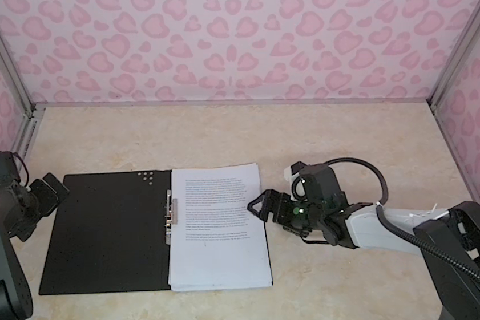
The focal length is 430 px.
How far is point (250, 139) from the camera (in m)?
1.156
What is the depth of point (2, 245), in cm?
49.7
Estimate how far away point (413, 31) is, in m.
1.095
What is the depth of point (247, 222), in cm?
97.8
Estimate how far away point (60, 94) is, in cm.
124.6
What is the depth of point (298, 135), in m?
1.159
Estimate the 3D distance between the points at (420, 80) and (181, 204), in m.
0.771
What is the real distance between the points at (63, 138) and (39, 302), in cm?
45.6
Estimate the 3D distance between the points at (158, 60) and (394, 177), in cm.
67.9
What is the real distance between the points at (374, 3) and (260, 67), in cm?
32.2
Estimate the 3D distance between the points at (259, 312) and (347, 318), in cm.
17.3
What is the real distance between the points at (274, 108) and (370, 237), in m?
0.606
